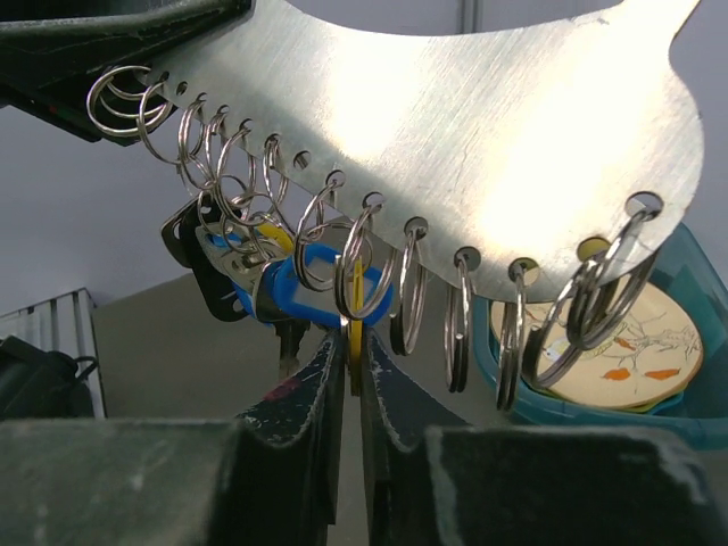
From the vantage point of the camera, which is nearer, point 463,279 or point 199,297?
point 463,279

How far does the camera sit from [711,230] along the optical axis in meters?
0.566

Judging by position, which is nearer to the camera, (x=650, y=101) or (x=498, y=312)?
(x=650, y=101)

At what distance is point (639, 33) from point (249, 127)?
7.9 centimetres

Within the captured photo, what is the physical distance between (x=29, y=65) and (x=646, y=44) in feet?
0.493

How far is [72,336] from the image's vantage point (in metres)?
0.597

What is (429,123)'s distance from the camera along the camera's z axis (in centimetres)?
8.2

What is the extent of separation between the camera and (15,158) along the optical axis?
0.547m

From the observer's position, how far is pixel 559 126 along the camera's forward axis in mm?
71

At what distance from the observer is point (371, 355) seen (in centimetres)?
11.7

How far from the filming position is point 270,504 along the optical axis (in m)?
0.042

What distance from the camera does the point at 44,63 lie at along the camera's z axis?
0.123 meters

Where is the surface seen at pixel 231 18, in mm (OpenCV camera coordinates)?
(-33, -64, 109)

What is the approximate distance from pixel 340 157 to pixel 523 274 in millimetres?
43

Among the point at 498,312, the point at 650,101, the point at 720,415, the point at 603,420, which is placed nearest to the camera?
the point at 650,101

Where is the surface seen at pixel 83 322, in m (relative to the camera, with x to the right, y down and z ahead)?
(-0.391, 0.064, 0.616)

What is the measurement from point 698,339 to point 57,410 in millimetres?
609

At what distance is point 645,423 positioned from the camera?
348 millimetres

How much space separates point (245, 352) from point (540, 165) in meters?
0.523

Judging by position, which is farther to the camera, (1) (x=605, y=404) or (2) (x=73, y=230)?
(2) (x=73, y=230)

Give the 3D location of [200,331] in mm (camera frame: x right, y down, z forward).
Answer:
(-215, 73, 587)

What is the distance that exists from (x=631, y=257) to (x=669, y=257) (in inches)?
23.69

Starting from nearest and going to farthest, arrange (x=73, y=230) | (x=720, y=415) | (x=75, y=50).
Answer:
(x=75, y=50) < (x=720, y=415) < (x=73, y=230)
